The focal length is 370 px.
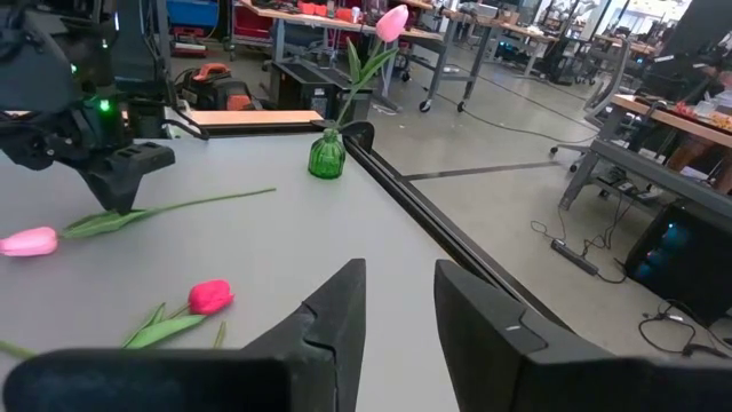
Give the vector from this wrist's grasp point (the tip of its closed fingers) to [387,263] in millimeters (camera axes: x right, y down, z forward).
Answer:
(16, 60, 406)

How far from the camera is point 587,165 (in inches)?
105.22

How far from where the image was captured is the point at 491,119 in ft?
13.89

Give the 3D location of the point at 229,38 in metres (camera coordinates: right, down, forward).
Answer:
(-1.403, -1.712, 3.713)

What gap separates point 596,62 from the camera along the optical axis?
5434 mm

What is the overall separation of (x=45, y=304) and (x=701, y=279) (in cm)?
261.4

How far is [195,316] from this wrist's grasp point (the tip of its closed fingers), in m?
0.33

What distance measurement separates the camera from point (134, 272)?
0.41 meters

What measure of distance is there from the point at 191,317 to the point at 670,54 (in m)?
3.22

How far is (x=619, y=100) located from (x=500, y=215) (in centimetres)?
104.3

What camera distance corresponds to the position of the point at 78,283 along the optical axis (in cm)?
38.5

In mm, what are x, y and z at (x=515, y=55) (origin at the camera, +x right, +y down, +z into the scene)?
(2299, -2371, 5726)

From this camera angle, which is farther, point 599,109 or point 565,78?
point 565,78

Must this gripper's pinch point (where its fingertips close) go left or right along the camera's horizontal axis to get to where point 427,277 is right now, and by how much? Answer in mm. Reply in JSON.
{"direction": "right", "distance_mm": 71}

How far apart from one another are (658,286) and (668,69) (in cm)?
146.5

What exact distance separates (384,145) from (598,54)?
404.1 centimetres

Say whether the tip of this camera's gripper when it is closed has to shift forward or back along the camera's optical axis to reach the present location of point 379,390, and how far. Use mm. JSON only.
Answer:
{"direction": "forward", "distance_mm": 245}

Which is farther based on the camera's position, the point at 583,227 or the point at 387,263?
the point at 583,227

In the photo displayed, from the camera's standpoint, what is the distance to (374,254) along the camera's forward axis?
0.53 metres

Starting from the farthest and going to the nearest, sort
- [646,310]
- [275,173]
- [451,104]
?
[451,104] → [646,310] → [275,173]

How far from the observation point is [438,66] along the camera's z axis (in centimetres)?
379.8

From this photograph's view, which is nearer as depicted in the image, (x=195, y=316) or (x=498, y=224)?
(x=195, y=316)

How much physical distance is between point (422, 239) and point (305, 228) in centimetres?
18.1

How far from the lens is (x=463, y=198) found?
8.451 ft

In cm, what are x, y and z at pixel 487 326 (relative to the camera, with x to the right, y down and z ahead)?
(2.3, 2.2, 6.9)

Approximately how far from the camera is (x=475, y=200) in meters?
2.60

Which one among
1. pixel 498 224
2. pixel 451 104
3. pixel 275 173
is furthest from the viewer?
pixel 451 104
